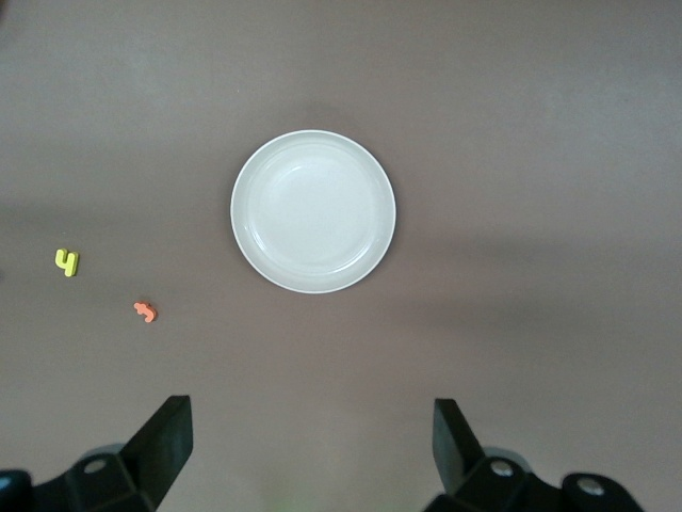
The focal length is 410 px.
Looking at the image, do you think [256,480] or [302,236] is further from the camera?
[256,480]

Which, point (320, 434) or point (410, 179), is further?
point (320, 434)

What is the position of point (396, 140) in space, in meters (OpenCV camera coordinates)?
(0.064, -0.142, 0.498)

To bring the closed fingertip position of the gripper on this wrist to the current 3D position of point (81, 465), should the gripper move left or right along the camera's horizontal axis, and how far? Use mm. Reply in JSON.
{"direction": "left", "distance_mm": 56}

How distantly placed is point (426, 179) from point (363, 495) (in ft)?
1.59

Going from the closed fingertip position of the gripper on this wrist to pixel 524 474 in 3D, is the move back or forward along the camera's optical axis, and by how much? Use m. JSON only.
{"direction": "back", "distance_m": 0.062}

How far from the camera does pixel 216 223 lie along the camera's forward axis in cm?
52.7

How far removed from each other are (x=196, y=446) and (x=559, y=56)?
28.10 inches

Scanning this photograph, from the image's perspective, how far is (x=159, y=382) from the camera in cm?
58.8

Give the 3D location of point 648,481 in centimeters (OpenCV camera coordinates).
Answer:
(46.0, 33.8, 61.8)

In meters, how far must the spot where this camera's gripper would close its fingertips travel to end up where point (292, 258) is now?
0.38

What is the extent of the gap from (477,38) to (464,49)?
19 millimetres

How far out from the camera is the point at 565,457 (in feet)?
2.00

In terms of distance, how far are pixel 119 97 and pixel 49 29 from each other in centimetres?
10.3

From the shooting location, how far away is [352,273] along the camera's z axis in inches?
20.66

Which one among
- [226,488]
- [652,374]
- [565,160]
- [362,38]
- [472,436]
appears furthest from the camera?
[226,488]

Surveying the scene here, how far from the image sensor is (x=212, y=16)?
1.531ft

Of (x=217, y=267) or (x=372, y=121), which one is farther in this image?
(x=217, y=267)

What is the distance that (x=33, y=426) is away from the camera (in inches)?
23.97

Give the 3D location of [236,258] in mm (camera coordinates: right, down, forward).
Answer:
(-140, 1, 539)

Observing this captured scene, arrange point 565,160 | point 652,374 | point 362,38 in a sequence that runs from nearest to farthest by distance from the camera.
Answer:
point 362,38 → point 565,160 → point 652,374

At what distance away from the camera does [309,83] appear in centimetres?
48.3

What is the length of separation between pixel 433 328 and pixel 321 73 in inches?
13.90

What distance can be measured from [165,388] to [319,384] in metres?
0.22

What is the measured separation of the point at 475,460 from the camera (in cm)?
11.2

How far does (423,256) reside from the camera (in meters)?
0.54

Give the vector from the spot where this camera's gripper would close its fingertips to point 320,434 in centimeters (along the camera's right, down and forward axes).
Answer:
(-2.4, 20.1, 44.2)
